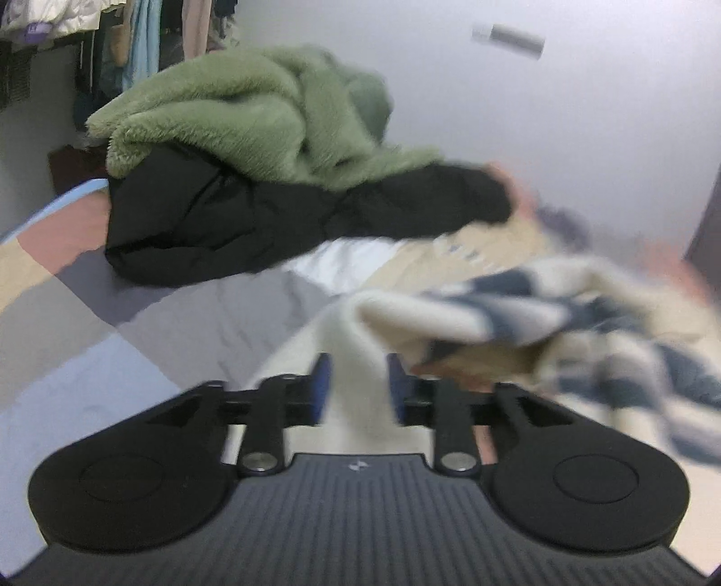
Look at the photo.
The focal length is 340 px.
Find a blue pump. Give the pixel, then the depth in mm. I can't tell, because I don't see any blue pump.
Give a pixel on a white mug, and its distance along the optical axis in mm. This photo doesn't show any white mug.
